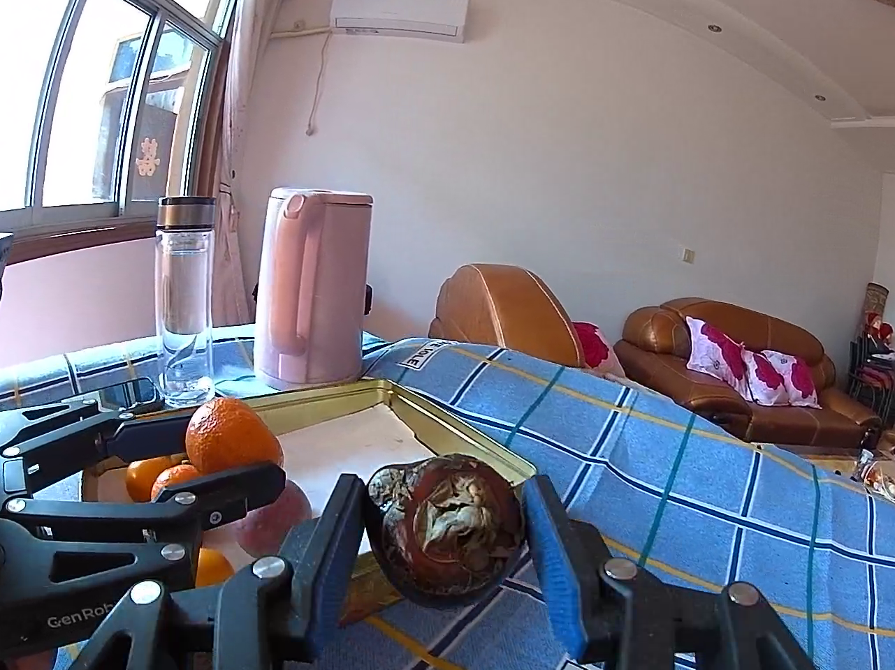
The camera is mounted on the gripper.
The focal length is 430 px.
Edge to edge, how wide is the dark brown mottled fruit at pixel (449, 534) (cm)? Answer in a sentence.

A gripper closing on the dark brown mottled fruit at pixel (449, 534) needs an opening of about 3.8 centimeters.

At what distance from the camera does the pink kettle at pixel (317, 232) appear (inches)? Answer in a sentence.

The camera sees the pink kettle at pixel (317, 232) at a depth of 15.7 inches.

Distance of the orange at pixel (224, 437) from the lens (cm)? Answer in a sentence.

The camera is separated from the orange at pixel (224, 437) by 15.5 centimeters.

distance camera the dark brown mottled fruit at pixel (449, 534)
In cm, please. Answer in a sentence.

The range from the camera to the dark brown mottled fruit at pixel (449, 534) is 9.7 centimeters.

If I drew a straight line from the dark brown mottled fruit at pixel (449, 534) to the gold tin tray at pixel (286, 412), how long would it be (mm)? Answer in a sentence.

The straight-line distance between the dark brown mottled fruit at pixel (449, 534) and the gold tin tray at pixel (286, 412) is 294 millimeters.

